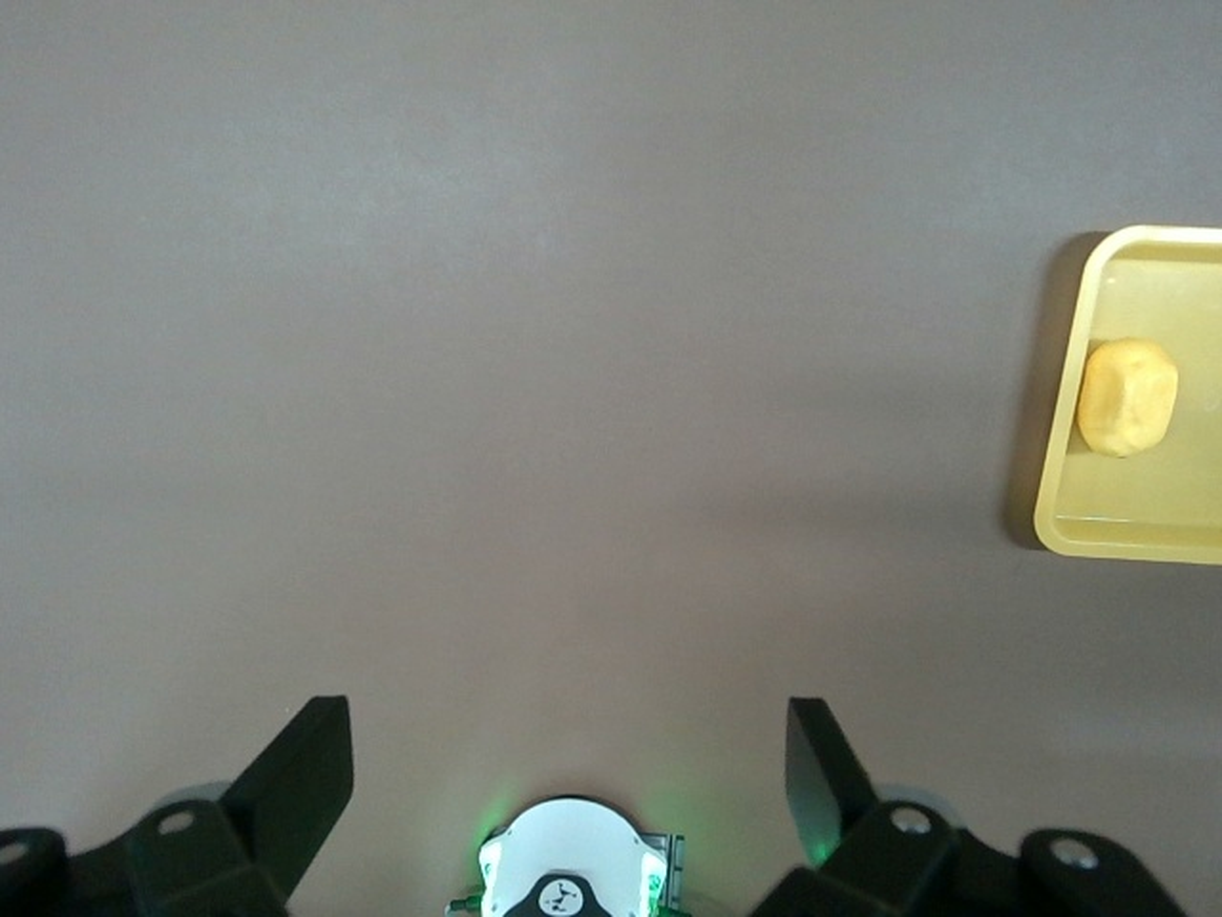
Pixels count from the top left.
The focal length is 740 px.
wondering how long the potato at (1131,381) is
9.0 cm
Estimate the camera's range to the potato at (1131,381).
55.2 cm
